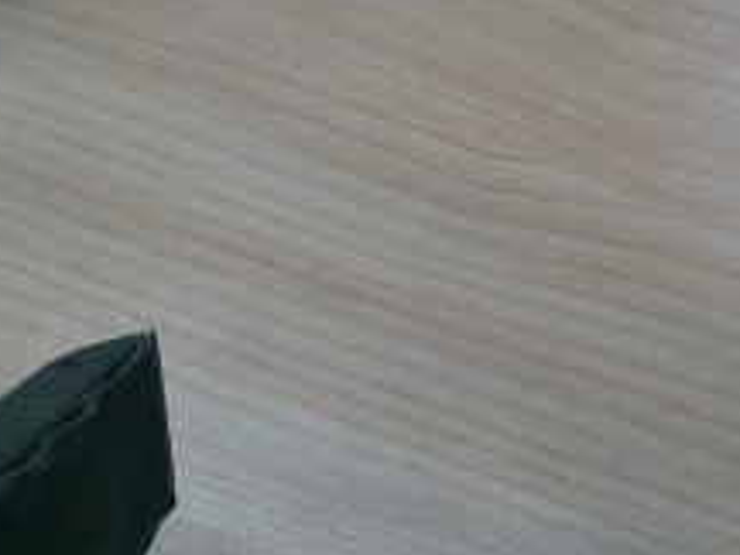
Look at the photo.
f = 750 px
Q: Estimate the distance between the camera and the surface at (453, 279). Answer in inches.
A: Its depth is about 5.9 inches.
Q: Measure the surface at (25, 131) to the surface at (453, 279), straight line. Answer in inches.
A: Roughly 3.8 inches in a straight line.
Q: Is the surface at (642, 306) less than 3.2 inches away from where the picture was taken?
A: No
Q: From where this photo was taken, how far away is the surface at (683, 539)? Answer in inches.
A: Around 4.8 inches.
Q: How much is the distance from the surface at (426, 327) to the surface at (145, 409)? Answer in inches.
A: Approximately 2.7 inches.
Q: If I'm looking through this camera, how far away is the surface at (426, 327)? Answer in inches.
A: I'd say 5.7 inches.
